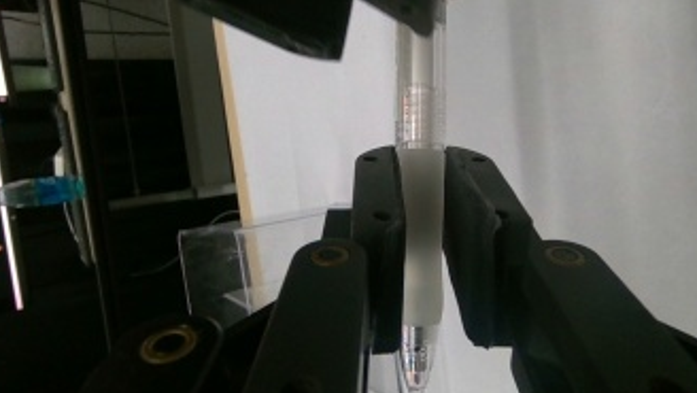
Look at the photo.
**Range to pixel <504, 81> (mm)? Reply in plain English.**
The range from the camera to pixel <504, 81> is 185 mm.

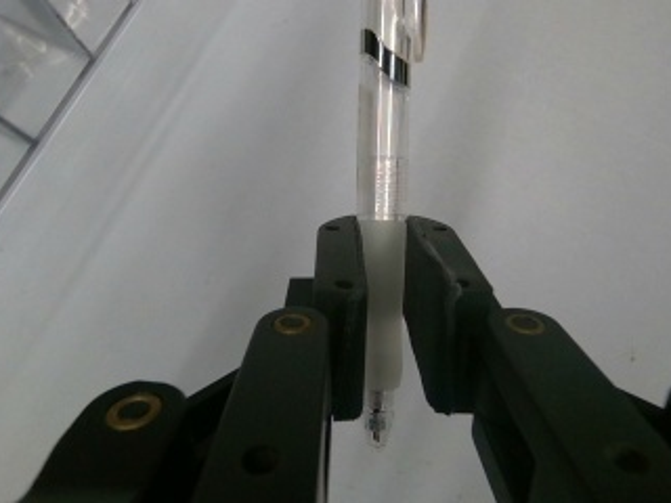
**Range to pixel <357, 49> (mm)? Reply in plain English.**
The range from the camera to pixel <357, 49> is 191 mm.

